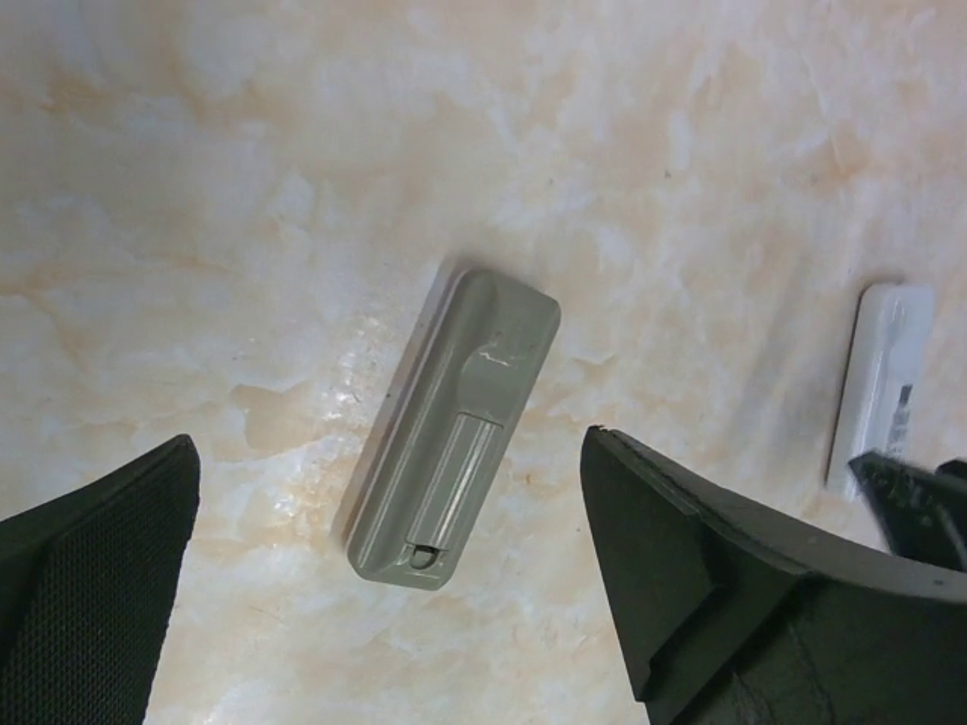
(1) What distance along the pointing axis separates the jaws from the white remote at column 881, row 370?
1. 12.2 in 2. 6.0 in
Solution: 2
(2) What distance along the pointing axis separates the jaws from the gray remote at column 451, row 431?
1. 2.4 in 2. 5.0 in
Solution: 1
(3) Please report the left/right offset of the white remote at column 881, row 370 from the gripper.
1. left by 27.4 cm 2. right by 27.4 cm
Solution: 2
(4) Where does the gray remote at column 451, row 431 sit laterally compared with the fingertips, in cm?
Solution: Right by 2.0 cm
